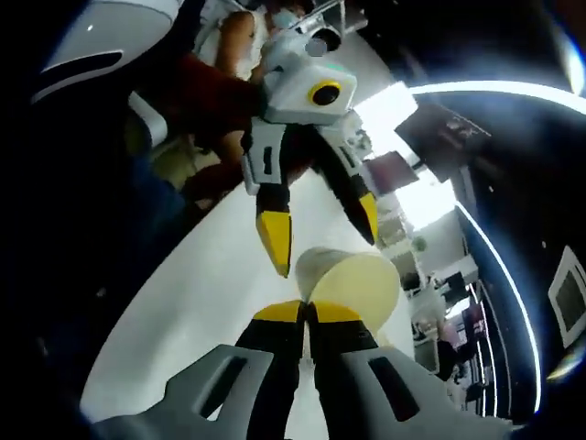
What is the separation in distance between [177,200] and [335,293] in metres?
0.404

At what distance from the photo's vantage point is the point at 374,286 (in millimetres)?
123

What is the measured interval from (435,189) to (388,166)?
16.293ft

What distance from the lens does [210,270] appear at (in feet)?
0.682

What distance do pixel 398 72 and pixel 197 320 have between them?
5150 mm

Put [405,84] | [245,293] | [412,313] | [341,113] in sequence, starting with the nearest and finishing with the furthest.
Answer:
[341,113] < [245,293] < [412,313] < [405,84]

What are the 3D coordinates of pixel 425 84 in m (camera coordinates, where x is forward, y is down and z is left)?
(2.691, -2.574, -2.427)

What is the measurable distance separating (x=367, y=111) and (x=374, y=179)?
152.21 inches

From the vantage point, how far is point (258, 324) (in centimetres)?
7.8

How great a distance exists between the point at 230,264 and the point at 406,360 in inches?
9.22

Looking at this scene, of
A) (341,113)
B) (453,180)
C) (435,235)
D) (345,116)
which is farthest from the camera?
(435,235)

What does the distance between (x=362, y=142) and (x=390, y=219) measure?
3011mm

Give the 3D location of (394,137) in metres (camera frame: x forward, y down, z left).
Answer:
(4.111, -1.848, -2.183)

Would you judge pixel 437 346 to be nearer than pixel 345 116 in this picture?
Yes

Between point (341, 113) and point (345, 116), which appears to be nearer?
point (341, 113)

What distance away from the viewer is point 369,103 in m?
3.872

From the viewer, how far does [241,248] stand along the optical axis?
26.7cm

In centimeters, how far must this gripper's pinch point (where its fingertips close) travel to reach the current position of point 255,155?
11.3

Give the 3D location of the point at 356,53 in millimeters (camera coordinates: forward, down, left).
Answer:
(3368, -3825, -1256)

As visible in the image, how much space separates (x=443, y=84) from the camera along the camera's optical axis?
1.812 metres

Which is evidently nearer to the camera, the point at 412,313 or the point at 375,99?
the point at 412,313

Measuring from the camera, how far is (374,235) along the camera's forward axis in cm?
18.4

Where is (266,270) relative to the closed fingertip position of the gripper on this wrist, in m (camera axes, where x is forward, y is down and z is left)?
(0.159, 0.033, 0.069)

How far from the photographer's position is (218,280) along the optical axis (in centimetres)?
21.2

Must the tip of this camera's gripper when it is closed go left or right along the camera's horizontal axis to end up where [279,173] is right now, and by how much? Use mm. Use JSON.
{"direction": "left", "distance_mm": 30}

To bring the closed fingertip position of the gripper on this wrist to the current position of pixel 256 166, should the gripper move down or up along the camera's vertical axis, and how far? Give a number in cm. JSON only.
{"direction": "up", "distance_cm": 9.1}

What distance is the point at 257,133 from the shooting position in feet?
0.489
